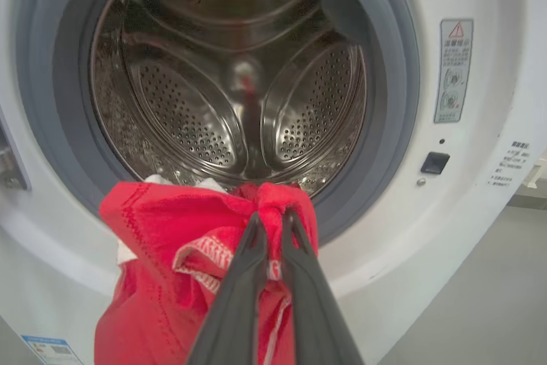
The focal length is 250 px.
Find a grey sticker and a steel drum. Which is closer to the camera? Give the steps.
Grey sticker: at (453, 71), depth ≈ 19.6 cm
Steel drum: at (233, 101), depth ≈ 54.5 cm
Comparison: 19.6 < 54.5
Closer to the camera: grey sticker
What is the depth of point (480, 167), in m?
0.230
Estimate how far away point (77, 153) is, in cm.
22.3
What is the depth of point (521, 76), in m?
0.182
